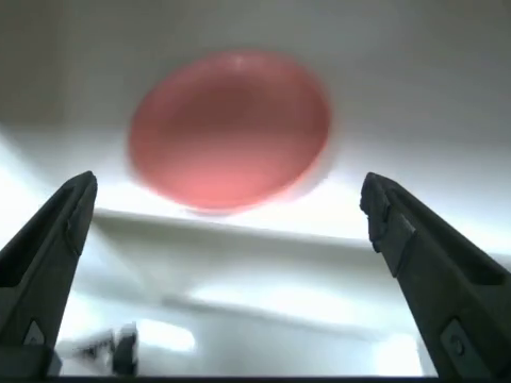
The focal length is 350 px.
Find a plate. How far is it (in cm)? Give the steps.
Position in the image: (230, 128)
Edges: (129, 132), (329, 132)
Apparent size = 329 - 129 = 200 px
Actual size ≈ 16.0 cm
Depth = focal length × actual size / apparent size = 350 × 16.0 / 200 = 28.0 cm
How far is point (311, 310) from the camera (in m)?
0.469
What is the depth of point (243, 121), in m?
0.280
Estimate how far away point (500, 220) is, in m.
0.214
